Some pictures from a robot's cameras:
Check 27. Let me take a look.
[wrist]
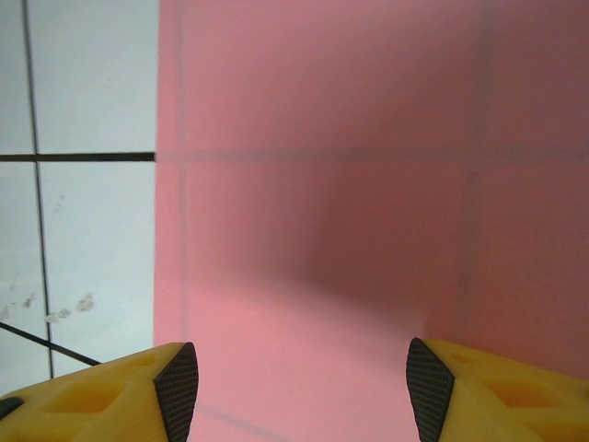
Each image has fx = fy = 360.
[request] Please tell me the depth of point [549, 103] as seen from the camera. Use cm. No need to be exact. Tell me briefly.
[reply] Roughly 8 centimetres.
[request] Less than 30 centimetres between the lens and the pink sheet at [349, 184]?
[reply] yes
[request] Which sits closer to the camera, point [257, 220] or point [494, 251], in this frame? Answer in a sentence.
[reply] That's point [494, 251].
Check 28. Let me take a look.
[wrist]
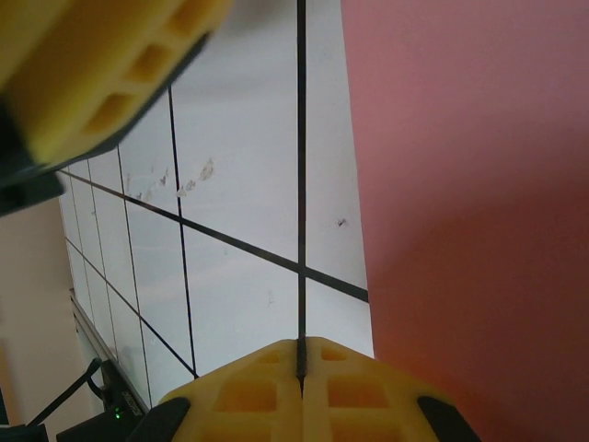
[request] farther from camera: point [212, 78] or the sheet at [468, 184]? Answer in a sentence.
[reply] Point [212, 78] is farther.
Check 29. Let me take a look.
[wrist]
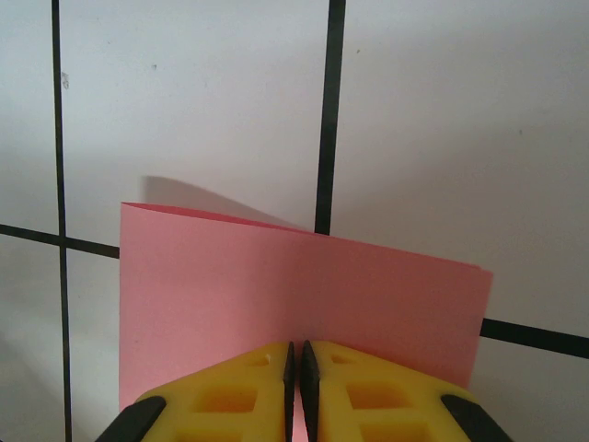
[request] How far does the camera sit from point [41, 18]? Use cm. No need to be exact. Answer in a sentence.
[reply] The depth is 12 centimetres.
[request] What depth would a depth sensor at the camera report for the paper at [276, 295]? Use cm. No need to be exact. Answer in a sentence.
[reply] It's roughly 9 centimetres from the lens.
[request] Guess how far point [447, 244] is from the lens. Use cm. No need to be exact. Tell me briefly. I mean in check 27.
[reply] Maybe 10 centimetres.
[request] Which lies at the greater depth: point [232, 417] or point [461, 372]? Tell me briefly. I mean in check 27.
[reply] Probably point [232, 417].
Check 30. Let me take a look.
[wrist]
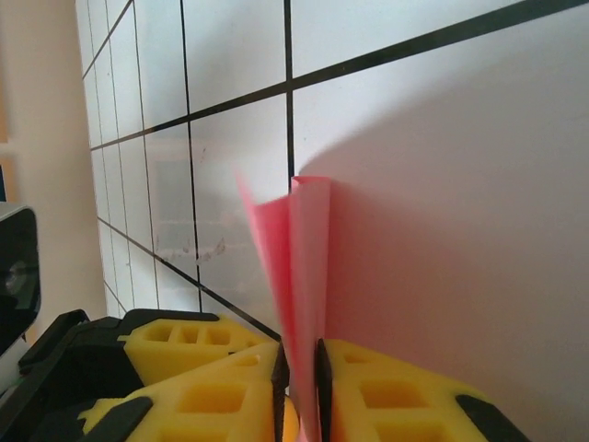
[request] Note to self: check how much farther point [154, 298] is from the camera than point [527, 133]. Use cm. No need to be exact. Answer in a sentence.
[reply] Point [154, 298] is farther by 25 centimetres.
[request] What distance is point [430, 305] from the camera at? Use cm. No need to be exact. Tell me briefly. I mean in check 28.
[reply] Maybe 9 centimetres.
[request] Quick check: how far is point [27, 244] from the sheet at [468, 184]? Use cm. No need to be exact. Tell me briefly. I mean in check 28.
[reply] Looks like 61 centimetres.
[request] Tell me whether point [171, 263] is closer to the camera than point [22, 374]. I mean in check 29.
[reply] yes
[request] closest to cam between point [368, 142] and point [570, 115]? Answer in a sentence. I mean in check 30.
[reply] That would be point [570, 115].
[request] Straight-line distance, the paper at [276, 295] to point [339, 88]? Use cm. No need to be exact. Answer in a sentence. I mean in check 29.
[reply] That's roughly 5 centimetres.
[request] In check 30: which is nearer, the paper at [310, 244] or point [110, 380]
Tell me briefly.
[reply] The paper at [310, 244].
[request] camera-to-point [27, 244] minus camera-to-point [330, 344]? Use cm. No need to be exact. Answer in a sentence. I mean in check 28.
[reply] Point [27, 244] is 43 centimetres farther back.
